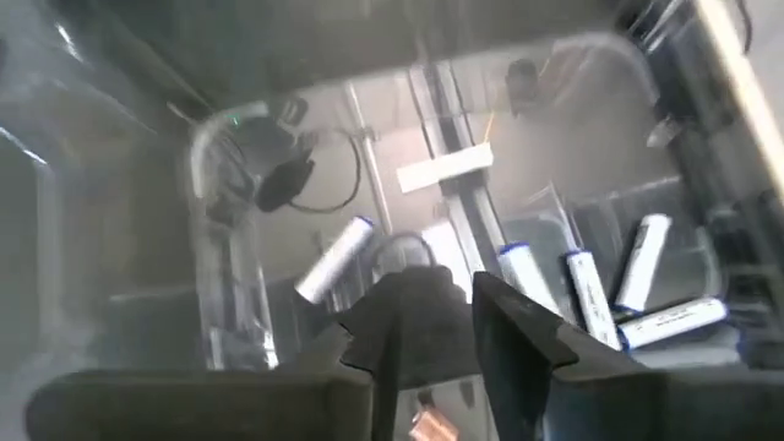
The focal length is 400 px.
### If the box drawn around the blue-and-white battery at pixel x=654, y=226 is expanded until it covers the white-and-blue battery at pixel x=523, y=276 too, which vertical edge of the box stays where it was, the left or right one?
[a] left
[b] right
[b] right

### If things can only be pushed leftward in the camera's view, which of the blue-and-white battery at pixel x=654, y=226 or the white-and-blue battery at pixel x=523, y=276 should be pushed to widen the gap between them?
[a] the blue-and-white battery
[b] the white-and-blue battery
[b] the white-and-blue battery

